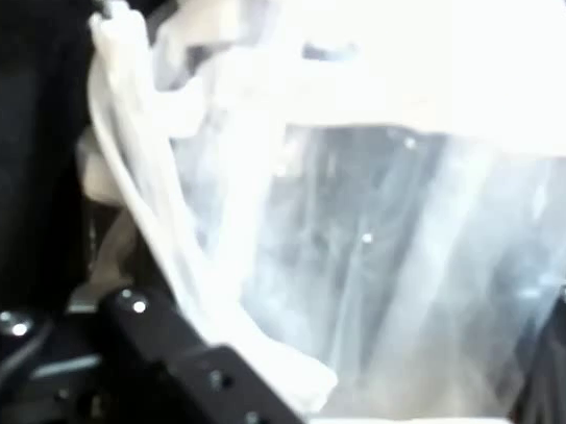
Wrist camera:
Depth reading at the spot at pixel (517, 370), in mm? 139 mm.
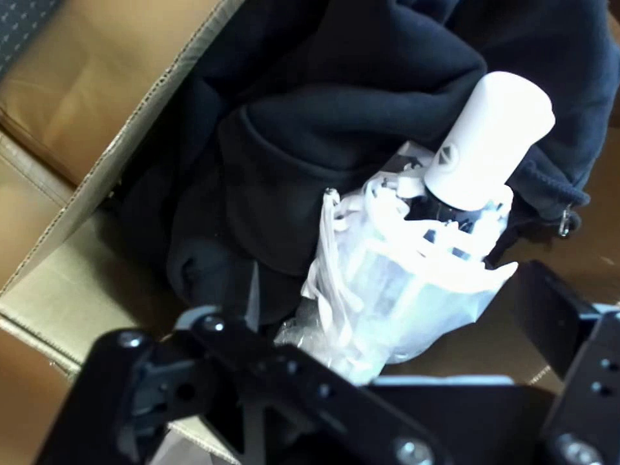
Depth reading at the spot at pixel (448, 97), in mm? 235 mm.
